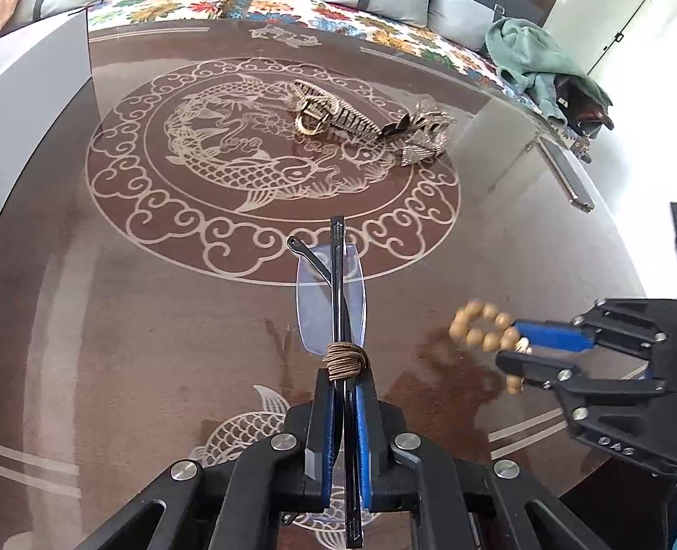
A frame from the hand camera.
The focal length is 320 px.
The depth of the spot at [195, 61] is 31 cm.
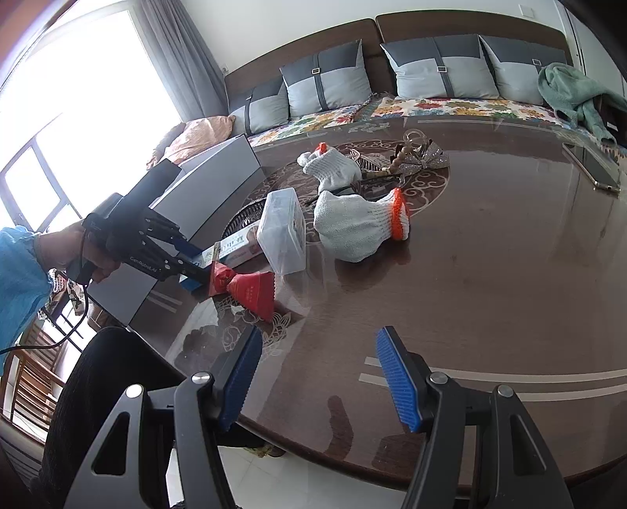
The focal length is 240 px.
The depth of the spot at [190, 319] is 26 cm.
